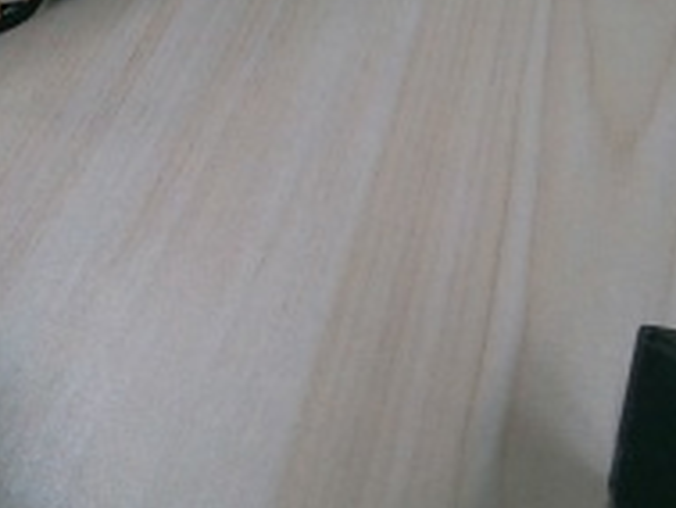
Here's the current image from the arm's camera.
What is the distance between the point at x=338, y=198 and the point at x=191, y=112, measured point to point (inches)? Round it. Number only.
1
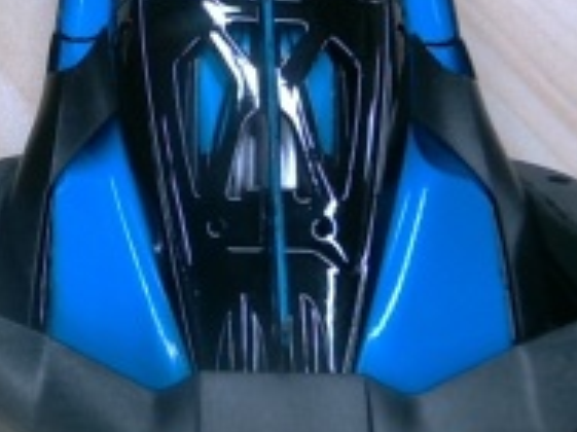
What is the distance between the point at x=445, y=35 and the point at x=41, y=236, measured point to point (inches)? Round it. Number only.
2
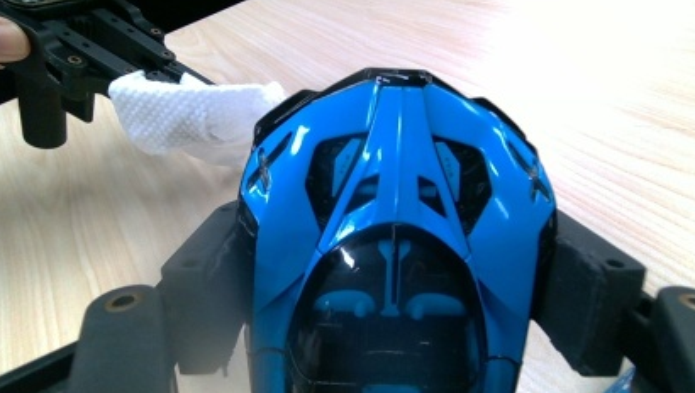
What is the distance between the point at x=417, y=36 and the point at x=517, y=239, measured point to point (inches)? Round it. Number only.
13
